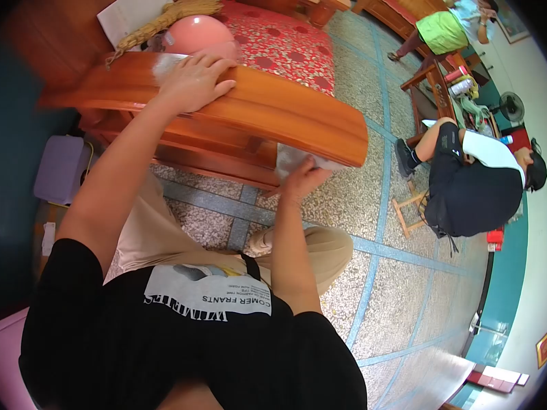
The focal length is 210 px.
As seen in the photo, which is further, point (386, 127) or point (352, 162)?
point (386, 127)

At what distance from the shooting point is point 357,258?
103.0 centimetres

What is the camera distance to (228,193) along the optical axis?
88.3 centimetres

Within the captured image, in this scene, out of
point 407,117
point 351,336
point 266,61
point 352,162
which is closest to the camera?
point 352,162

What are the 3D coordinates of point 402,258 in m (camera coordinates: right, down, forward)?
(0.839, 0.334, 1.138)

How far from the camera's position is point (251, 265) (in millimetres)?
457

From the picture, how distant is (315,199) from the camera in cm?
99.2

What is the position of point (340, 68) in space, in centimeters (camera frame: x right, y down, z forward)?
(45.3, -90.5, 112.5)

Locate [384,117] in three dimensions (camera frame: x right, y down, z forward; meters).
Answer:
(0.757, -0.597, 1.198)

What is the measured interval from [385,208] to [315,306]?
101.2cm

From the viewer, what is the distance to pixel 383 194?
113.6 cm

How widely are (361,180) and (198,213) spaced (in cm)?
85.2

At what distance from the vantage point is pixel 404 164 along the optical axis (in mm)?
1141

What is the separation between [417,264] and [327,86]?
1292 millimetres

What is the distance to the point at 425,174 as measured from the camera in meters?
1.307

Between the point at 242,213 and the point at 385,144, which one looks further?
the point at 385,144

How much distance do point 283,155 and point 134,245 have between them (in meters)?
0.387

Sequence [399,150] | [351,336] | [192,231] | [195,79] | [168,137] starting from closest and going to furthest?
[195,79], [168,137], [192,231], [351,336], [399,150]

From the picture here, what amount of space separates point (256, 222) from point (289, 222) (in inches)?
20.18

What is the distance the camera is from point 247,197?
0.905m

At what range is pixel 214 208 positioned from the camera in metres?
0.858

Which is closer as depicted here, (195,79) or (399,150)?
(195,79)

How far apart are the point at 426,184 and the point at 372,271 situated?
860mm
